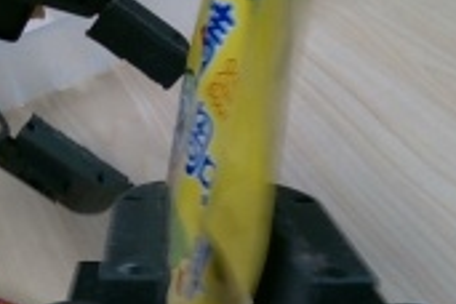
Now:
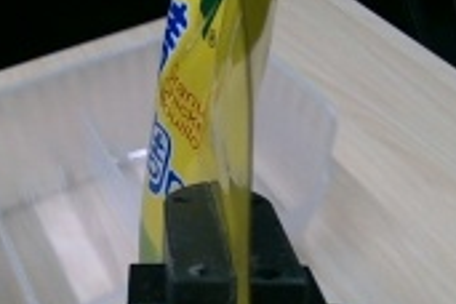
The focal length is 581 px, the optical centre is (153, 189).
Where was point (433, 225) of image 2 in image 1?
out of view
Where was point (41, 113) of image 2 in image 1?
out of view
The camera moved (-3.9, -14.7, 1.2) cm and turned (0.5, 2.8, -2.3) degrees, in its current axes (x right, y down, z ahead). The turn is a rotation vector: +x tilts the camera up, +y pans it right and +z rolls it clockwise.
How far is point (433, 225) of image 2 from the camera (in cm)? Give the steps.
Same point in image 1: out of view, so can't triangulate
Depth by eye ≈ 38.6 cm
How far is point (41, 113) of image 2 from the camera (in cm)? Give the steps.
Same point in image 1: out of view, so can't triangulate
Depth by eye ≈ 38.2 cm
